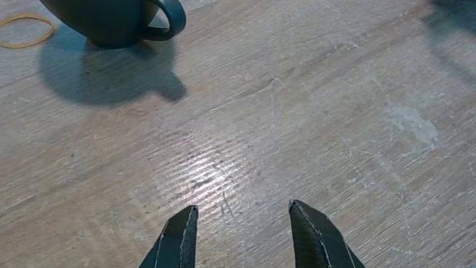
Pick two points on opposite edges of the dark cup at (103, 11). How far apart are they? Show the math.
Real size ≈ 8.3 cm
Opposite edges: (50, 11), (184, 11)
Size in pixels = 184 − 50 = 134 px
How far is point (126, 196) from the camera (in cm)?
18.4
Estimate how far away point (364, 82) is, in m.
0.227
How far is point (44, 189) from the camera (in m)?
0.186
